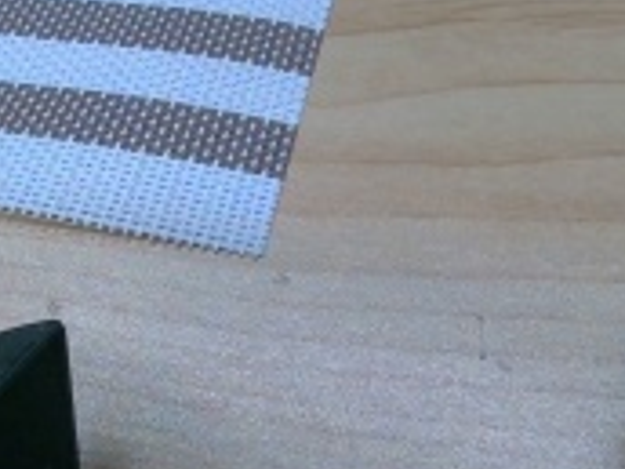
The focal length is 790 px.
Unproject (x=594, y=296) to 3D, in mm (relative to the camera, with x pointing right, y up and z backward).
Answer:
(42, -9, -116)

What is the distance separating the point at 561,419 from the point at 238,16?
91mm

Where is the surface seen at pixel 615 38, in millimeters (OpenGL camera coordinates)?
(55, 35, -146)

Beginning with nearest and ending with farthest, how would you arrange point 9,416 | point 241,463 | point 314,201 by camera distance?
point 9,416, point 241,463, point 314,201

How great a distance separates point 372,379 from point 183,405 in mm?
26

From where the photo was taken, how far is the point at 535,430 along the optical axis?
10.5 cm

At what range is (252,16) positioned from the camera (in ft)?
0.486

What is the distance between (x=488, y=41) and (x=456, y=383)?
67 millimetres

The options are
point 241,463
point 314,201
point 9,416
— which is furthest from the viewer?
point 314,201

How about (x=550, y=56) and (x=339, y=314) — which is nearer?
(x=339, y=314)

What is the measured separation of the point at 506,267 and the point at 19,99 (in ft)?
0.280

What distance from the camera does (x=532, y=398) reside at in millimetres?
107

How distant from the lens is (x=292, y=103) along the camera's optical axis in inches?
5.36

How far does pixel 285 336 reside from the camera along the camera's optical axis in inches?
4.43

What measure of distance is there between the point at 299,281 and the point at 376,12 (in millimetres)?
59

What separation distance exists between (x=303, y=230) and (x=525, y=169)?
3.8 cm

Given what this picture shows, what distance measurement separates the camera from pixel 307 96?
0.138 metres

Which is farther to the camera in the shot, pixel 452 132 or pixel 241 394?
pixel 452 132

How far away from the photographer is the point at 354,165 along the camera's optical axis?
0.425ft

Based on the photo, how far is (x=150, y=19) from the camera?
5.80 inches

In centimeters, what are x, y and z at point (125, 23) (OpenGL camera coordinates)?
(-3.4, 3.8, -14.7)

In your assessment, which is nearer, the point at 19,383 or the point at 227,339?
the point at 19,383

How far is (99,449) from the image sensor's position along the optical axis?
0.103m
